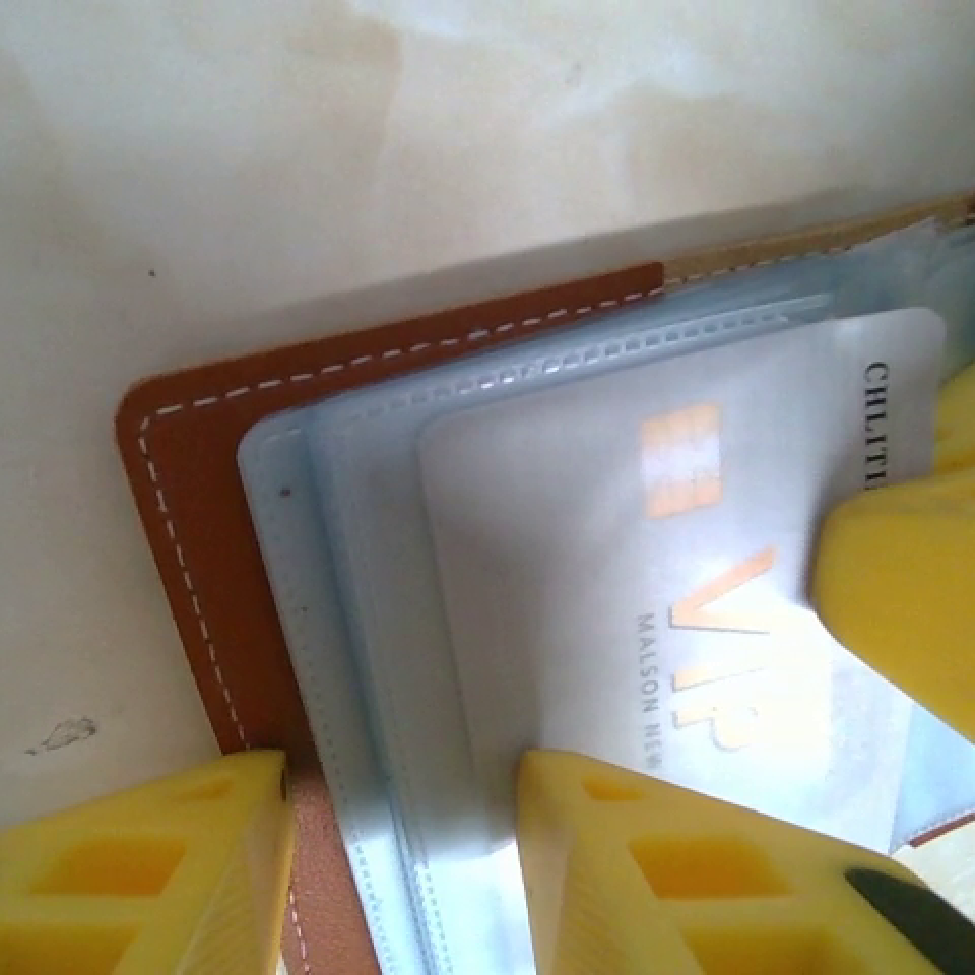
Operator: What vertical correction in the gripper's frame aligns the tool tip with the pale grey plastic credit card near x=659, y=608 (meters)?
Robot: 0.021 m up
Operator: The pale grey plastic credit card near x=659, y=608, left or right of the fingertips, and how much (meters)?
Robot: 0.028 m right
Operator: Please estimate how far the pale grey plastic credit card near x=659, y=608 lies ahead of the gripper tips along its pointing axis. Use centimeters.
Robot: Approximately 0.5 cm
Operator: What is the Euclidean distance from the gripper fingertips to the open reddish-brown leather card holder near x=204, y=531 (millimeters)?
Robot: Approximately 39 mm
